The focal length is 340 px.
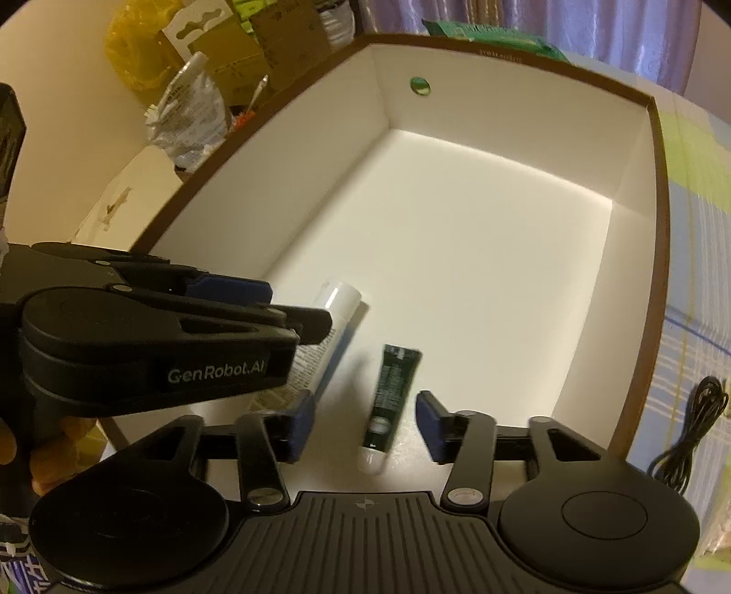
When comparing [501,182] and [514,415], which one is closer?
[514,415]

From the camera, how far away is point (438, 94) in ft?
0.801

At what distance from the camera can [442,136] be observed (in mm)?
288

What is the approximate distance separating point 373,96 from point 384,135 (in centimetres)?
4.7

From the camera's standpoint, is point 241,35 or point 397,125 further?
point 241,35

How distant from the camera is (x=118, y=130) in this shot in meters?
1.004

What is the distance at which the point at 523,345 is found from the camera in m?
0.212

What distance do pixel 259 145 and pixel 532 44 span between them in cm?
40.1

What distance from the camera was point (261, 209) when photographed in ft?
0.751

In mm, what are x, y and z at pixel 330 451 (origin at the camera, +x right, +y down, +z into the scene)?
(-22, 90, 215)

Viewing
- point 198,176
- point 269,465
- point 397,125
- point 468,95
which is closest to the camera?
point 269,465

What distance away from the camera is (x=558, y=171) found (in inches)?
9.48

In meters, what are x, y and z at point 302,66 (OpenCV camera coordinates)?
(-0.200, -0.819, 0.906)

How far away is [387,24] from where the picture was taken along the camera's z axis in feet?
3.571

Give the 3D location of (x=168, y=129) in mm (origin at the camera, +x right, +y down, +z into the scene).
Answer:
(-551, -526, 754)

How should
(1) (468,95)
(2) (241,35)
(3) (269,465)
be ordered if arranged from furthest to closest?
(2) (241,35), (1) (468,95), (3) (269,465)

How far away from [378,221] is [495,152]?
12.6 cm

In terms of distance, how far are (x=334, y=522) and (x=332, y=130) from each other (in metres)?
0.271

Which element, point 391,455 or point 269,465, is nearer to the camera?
point 269,465

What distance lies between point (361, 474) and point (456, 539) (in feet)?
0.571

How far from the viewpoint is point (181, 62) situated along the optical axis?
2.762 feet

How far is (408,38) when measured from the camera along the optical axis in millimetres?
210

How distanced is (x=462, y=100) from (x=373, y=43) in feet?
0.300
